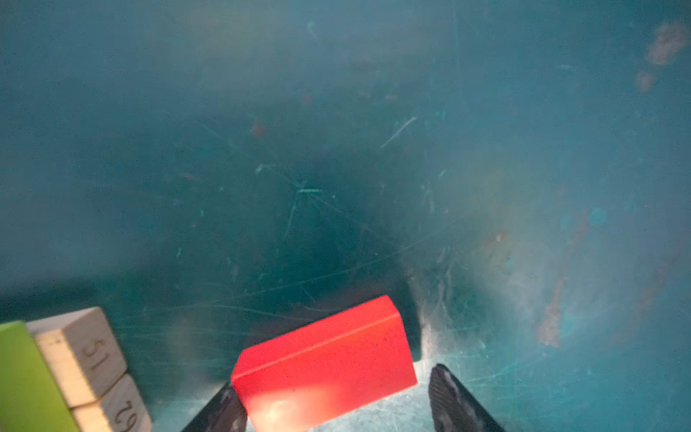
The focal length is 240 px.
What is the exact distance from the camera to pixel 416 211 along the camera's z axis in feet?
0.288

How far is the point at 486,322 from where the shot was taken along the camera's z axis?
0.332 ft

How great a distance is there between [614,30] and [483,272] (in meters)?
0.087

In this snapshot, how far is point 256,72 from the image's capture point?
0.242 ft

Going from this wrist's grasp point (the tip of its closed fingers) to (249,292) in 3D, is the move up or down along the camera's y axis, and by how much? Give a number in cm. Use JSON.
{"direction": "up", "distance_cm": 3.1}

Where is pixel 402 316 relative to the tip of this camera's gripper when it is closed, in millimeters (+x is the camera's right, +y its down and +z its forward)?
(25, -20, 2)

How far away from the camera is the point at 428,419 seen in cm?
10.9

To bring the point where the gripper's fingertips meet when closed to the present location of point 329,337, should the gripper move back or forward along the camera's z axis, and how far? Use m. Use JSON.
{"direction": "back", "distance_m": 0.017}

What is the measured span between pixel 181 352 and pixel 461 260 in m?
0.111

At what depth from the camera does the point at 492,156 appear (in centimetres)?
8.7

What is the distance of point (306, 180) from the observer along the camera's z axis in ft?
0.269

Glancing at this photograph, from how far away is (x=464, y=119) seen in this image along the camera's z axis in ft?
0.272

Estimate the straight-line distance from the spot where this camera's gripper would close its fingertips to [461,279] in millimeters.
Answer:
59

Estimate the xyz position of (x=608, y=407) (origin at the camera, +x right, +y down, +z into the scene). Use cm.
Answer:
(13.2, 8.0, 11.9)

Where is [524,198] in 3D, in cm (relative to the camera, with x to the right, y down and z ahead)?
(6.9, -1.2, 9.1)

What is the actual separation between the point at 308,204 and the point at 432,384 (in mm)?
75

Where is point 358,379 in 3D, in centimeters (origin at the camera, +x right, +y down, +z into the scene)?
(0.6, 4.5, 7.9)

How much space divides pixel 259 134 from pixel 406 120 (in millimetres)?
49

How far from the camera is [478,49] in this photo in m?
0.079

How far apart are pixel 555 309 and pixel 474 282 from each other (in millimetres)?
41

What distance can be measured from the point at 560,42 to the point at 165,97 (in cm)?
12.8

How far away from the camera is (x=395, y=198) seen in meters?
0.086
